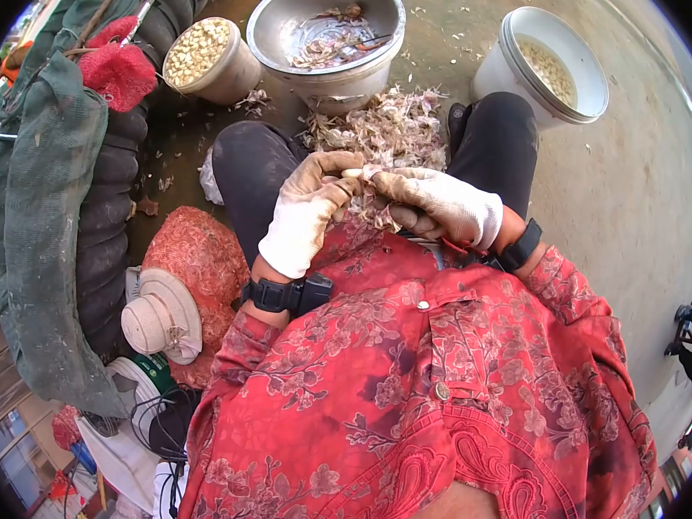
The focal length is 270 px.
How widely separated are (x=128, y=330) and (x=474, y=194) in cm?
81.0

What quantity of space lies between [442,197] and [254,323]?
0.803ft

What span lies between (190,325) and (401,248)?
613mm

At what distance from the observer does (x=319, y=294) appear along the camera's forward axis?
308 millimetres

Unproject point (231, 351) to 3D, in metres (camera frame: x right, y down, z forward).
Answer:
(-0.137, 0.111, 0.285)

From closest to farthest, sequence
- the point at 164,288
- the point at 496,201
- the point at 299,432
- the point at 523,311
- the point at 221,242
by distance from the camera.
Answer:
the point at 299,432 → the point at 523,311 → the point at 496,201 → the point at 164,288 → the point at 221,242

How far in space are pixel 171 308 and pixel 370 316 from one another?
641 millimetres

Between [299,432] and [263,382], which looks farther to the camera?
[263,382]

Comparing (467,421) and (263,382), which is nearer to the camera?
(467,421)

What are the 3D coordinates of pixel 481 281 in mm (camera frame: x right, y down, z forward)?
(122, 20, 218)

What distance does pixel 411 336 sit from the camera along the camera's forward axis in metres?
0.20

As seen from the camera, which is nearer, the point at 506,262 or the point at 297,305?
the point at 506,262

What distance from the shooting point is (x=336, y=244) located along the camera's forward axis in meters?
0.39

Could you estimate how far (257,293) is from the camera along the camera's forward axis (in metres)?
0.29

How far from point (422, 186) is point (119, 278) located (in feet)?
3.32

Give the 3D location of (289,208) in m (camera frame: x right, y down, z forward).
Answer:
(-0.058, -0.053, 0.269)

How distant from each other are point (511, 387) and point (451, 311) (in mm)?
77

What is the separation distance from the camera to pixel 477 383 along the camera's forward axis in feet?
0.49

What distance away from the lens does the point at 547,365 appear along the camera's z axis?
0.16 metres

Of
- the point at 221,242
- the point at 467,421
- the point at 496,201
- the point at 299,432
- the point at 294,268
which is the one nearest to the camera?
the point at 467,421

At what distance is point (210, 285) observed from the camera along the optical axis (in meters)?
0.69

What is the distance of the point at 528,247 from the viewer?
0.23 meters

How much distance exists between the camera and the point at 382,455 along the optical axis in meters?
0.13
